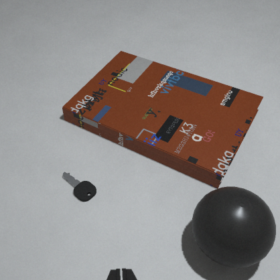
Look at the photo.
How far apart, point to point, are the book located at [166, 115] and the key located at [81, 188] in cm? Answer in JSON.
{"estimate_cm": 13.0}
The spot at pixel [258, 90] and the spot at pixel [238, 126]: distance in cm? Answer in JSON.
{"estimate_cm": 10.4}
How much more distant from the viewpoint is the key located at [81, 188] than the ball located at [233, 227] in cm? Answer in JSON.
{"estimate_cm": 8.8}
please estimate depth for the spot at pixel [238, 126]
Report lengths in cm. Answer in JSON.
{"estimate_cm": 39.7}
